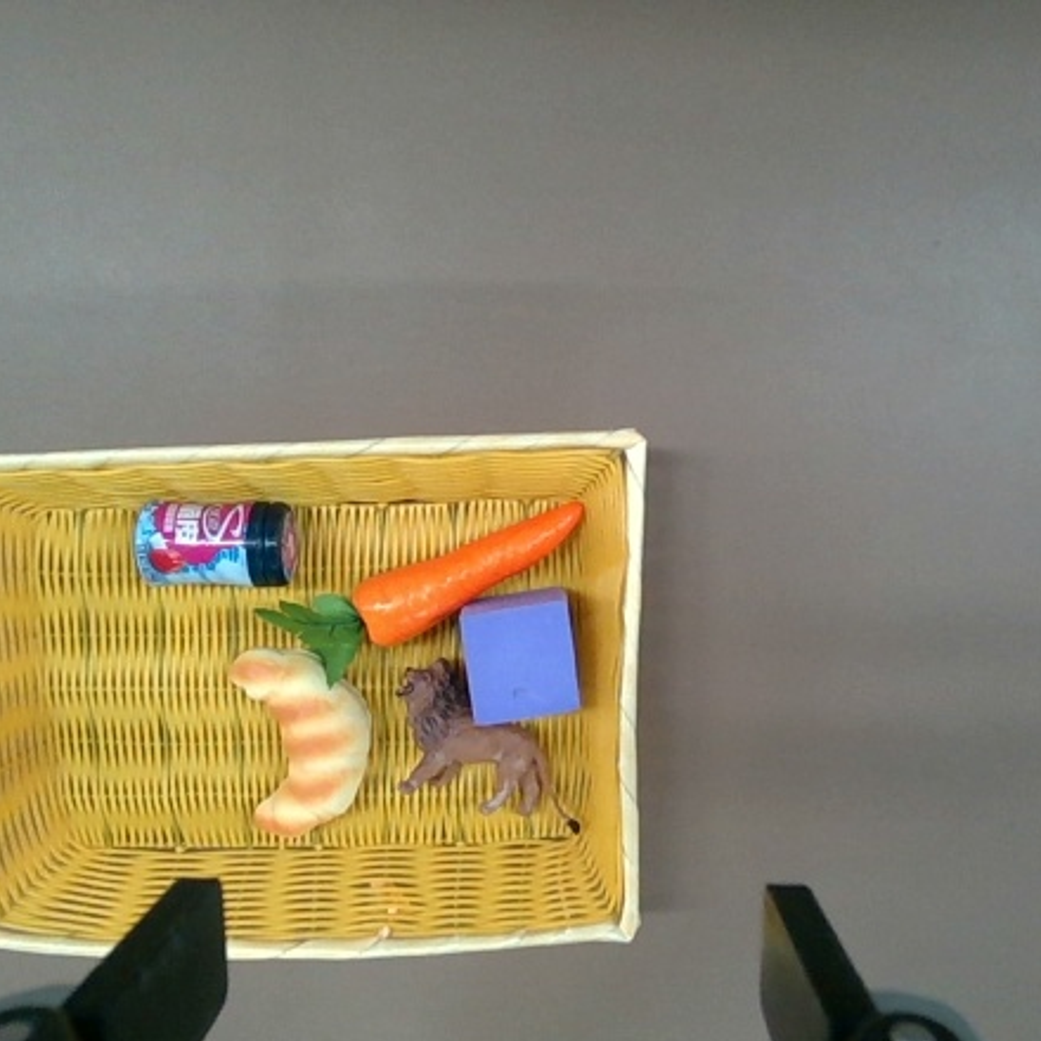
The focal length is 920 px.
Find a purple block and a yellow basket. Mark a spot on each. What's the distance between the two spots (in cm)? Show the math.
Purple block: at (519, 637), depth ≈ 49.7 cm
Yellow basket: at (110, 763), depth ≈ 56.6 cm
Gap in the image plane ≈ 27.1 cm
Depth gap = 56.6 - 49.7 = 6.9 cm
Straight-line distance = √(gap in the image plane² + depth gap²) = √(27.1² + 6.9²) = 28.0 cm
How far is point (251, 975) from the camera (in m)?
0.59
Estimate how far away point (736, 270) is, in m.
0.53
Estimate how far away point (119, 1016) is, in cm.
11.4
